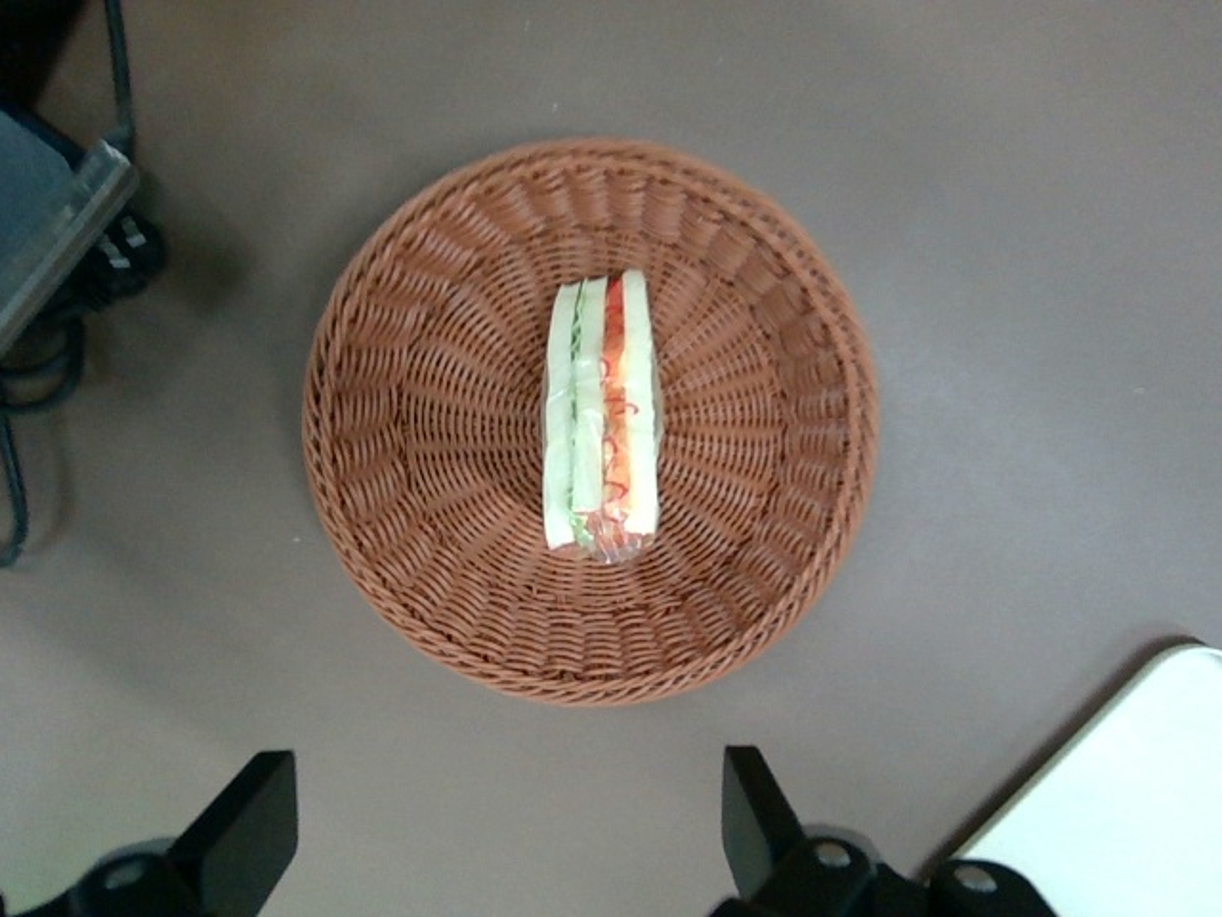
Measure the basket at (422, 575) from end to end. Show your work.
True size ≈ 29.4 cm
Opposite edges: (302, 422), (877, 422)
Size in pixels = 877 - 302 = 575 px
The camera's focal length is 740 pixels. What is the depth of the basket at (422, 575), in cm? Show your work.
Depth = focal length × true size / size in pixels = 740 × 29.4 / 575 = 37.8 cm
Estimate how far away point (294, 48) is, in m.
0.392
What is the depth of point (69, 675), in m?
0.467
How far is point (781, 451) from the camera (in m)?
0.426
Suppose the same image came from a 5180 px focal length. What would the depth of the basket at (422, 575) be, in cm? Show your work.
Depth = focal length × true size / size in pixels = 5180 × 29.4 / 575 = 264.9 cm
